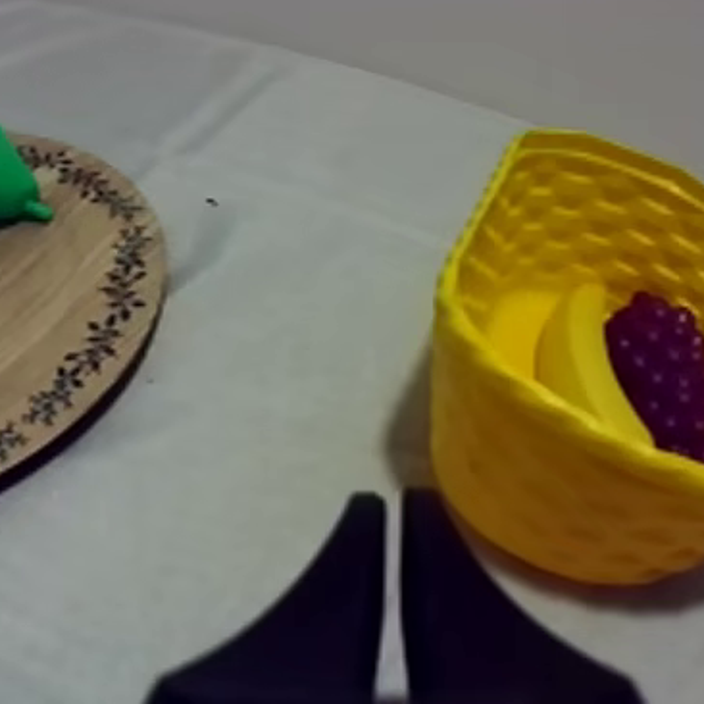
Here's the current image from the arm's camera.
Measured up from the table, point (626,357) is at 0.035 m.
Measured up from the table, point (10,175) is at 0.030 m.
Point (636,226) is 0.064 m above the table.
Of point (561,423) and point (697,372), point (697,372) is lower.
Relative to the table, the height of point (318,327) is 0.000 m.
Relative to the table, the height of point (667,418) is 0.033 m.
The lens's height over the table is 0.271 m.
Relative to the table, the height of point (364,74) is 0.000 m.
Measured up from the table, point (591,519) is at 0.061 m.
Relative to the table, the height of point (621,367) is 0.031 m.
